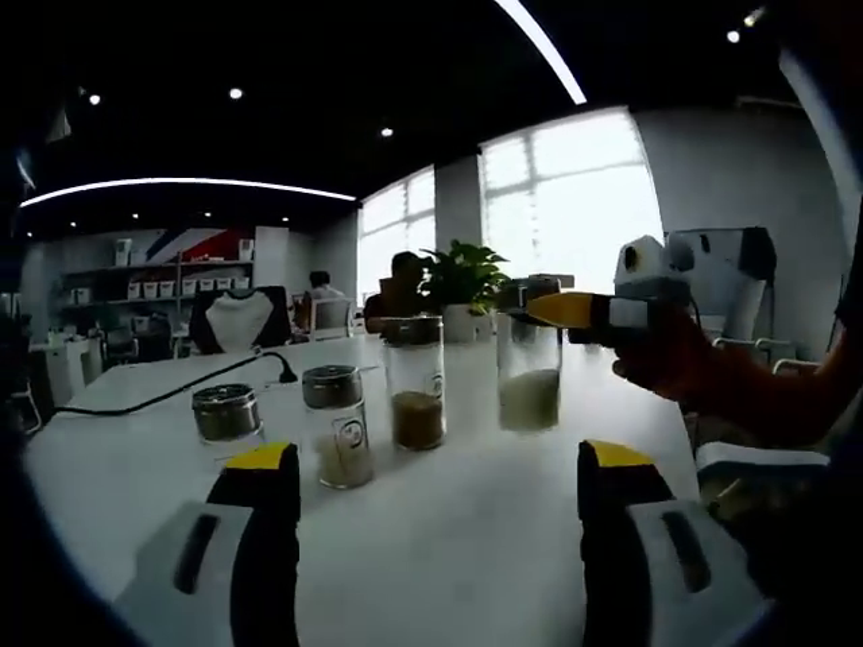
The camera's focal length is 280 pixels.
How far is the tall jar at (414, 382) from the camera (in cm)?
24.9
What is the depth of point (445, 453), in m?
0.234
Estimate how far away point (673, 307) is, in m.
0.172
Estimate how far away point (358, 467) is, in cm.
18.1
